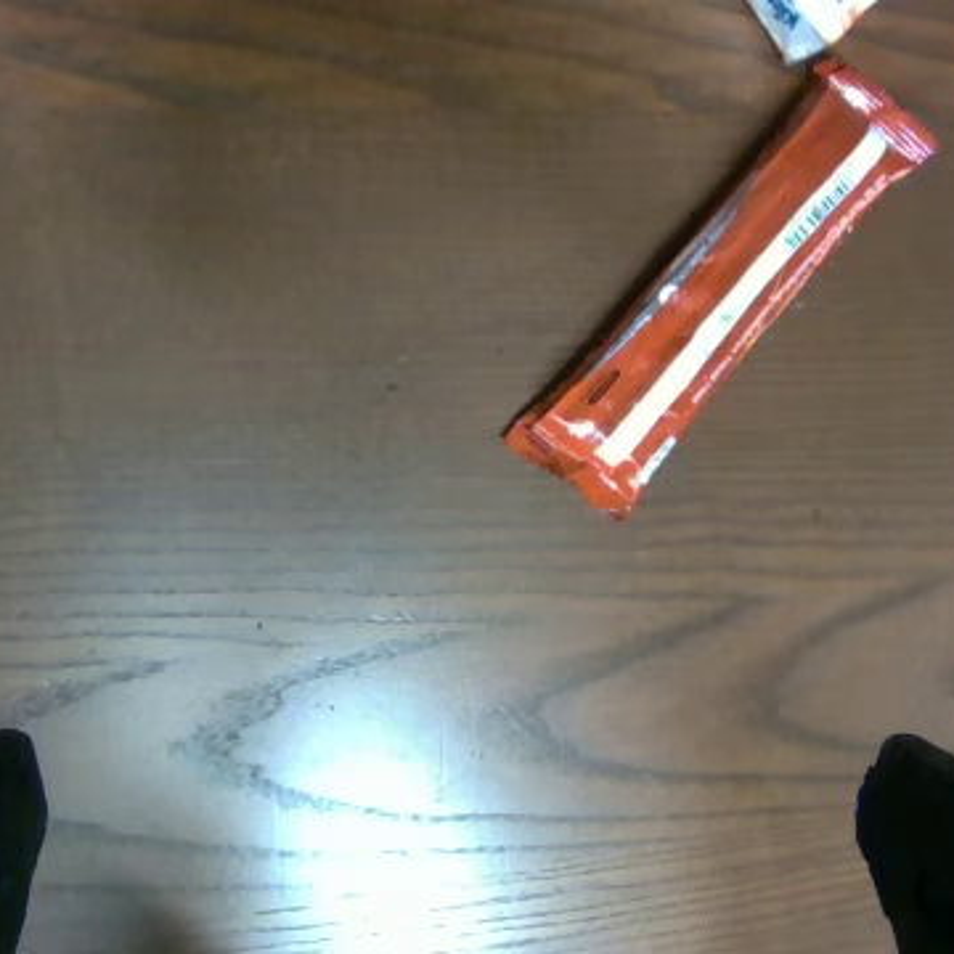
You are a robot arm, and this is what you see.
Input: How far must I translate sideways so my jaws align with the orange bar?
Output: My estimate is 0.094 meters to the right.
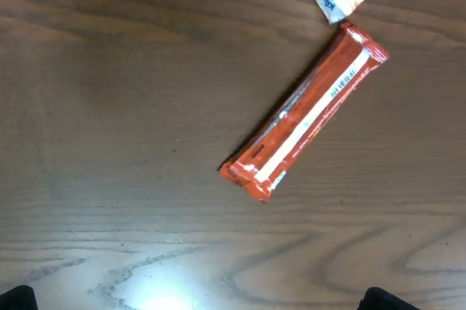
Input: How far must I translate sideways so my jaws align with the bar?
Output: My estimate is 0.096 meters to the right.
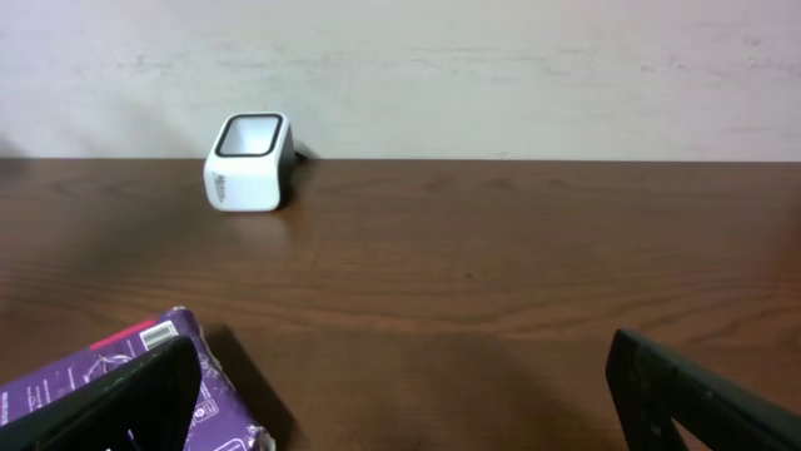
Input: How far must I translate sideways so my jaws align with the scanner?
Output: My estimate is 0.170 meters to the left.
